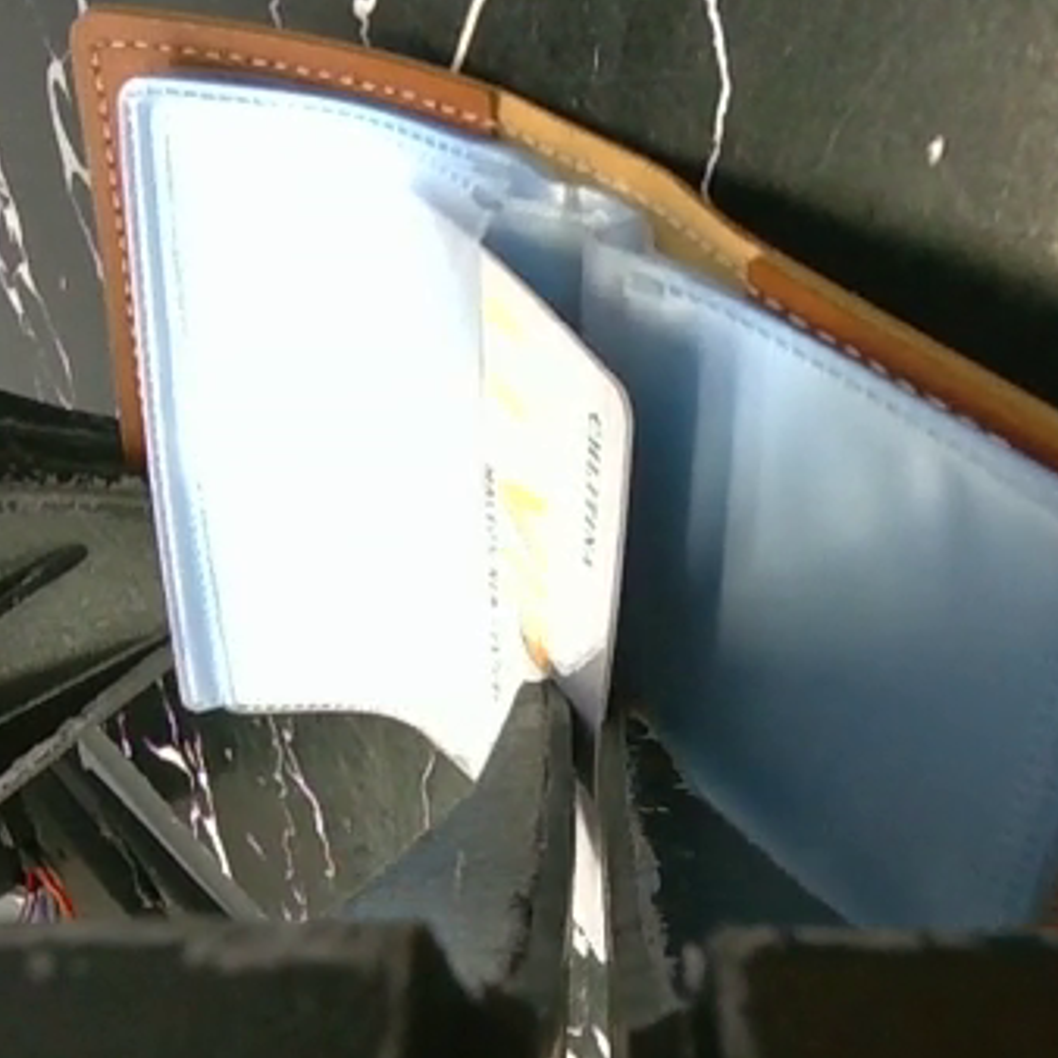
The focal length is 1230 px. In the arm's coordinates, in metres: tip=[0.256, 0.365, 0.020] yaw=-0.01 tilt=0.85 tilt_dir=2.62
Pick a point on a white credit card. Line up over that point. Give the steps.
White credit card: at (558, 421)
Going straight down, the gripper lands at: (654, 686)
Gap right in the picture ≈ 0.003 m
Gap up in the picture ≈ 0.042 m
Picture right, in the arm's axes = (cos(yaw), sin(yaw)) = (cos(-0.01), sin(-0.01)) = (1.000, -0.010)
Picture up, in the arm's axes = (-sin(yaw), cos(yaw)) = (0.010, 1.000)
Move = gap right * picture right + gap up * picture up = 0.003 * (1.000, -0.010) + 0.042 * (0.010, 1.000) = (0.003, 0.042) m
New position = tip + move = (0.256, 0.365) + (0.003, 0.042) = (0.259, 0.407) m
Distance to move = sqrt(0.003^2 + 0.042^2) = 0.042 m
Already lined up (within 0.02 m)? 0.042 >= 0.02, so no
